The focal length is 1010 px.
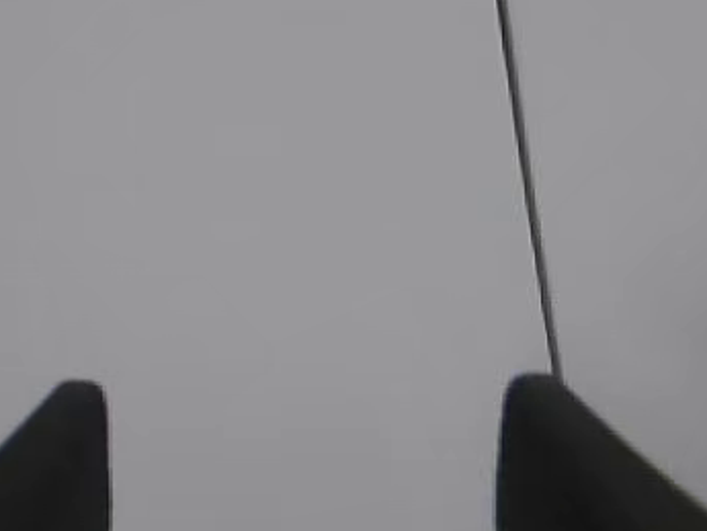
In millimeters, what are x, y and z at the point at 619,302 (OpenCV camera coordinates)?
(103, 14, 406)

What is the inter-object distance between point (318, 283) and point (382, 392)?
0.05 m

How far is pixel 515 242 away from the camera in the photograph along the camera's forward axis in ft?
1.29

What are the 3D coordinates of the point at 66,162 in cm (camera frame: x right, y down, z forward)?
(-10.4, -3.7, 35.9)

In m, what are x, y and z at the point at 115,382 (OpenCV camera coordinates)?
(-0.092, 0.045, 0.392)

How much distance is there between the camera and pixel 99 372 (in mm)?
389

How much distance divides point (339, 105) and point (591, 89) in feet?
0.30

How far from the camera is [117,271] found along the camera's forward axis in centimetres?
37.6

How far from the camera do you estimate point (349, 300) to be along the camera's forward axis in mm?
392

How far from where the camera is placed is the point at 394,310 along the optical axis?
39.6cm

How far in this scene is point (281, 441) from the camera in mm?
410

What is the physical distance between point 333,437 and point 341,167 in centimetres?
11.2

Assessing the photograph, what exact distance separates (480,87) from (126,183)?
0.443ft

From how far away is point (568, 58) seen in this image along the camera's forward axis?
0.37m

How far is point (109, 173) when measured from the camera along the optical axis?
1.189ft

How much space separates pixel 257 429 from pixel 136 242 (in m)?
0.09

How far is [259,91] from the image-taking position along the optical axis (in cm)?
35.9

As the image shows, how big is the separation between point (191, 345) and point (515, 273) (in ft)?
0.42
